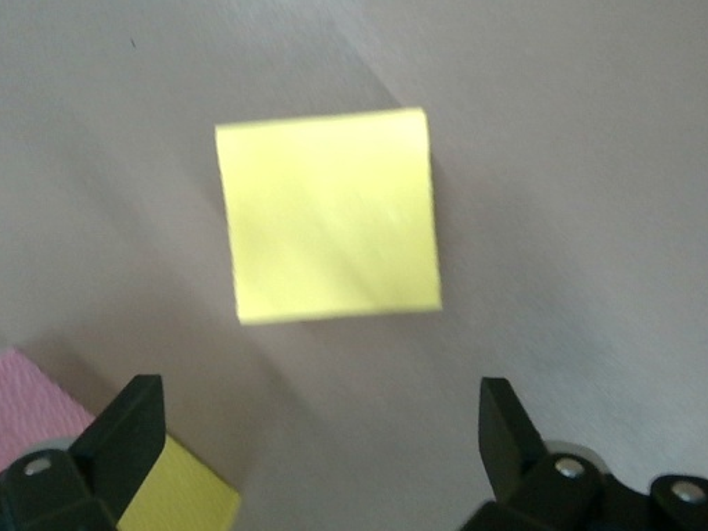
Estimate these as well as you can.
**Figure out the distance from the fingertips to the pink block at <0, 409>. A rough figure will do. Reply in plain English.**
It measures 13 cm.

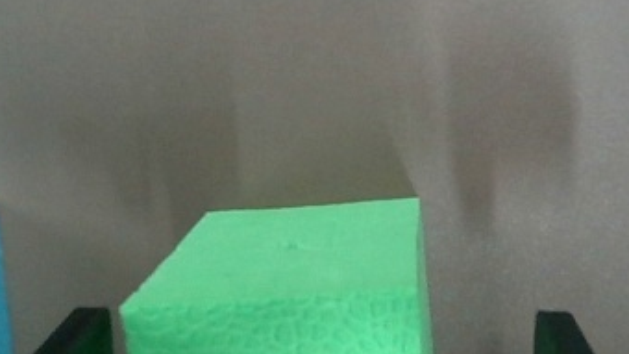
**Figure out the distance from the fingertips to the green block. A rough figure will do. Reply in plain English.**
It measures 4 cm.

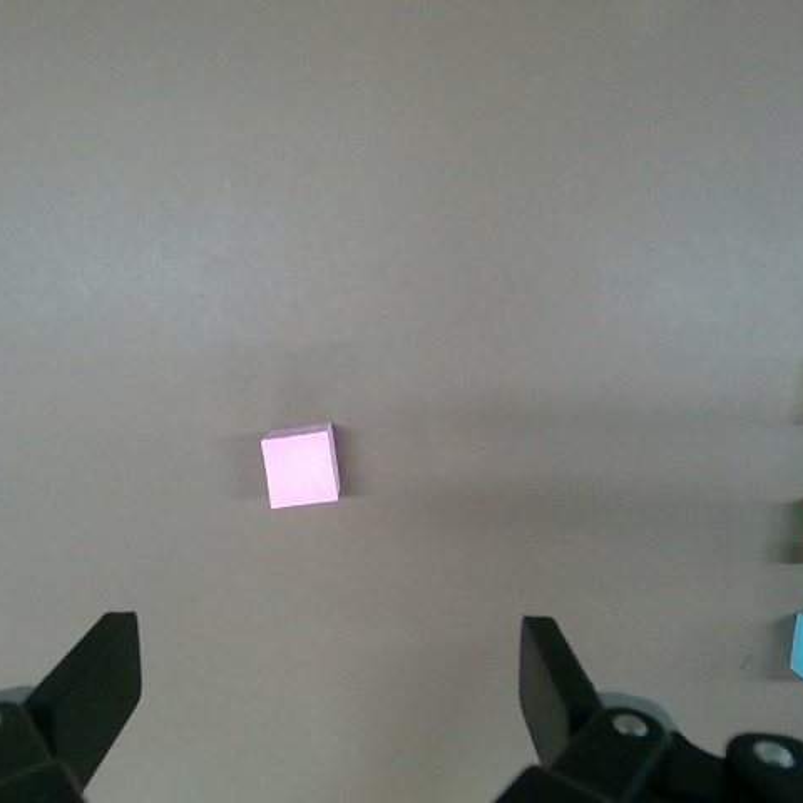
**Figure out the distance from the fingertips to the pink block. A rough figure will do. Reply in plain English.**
It measures 41 cm.

